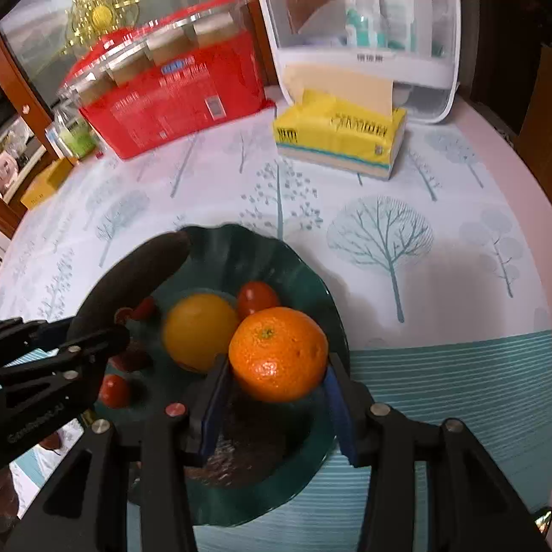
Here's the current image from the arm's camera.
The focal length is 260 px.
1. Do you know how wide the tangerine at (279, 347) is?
approx. 0.043 m
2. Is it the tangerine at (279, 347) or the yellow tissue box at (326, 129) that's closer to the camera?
the tangerine
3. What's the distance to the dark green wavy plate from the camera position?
approx. 0.211 m
